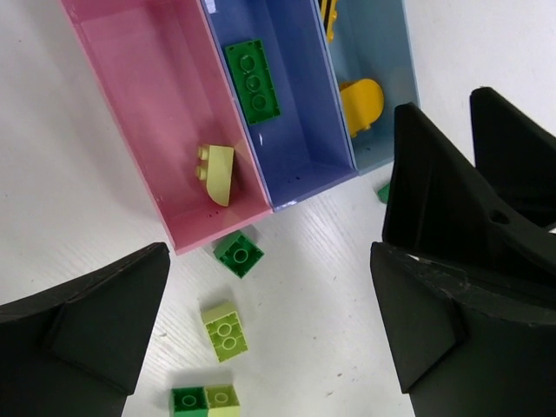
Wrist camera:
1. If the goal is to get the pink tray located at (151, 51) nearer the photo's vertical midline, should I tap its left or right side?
left
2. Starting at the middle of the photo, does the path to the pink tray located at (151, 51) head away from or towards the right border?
away from
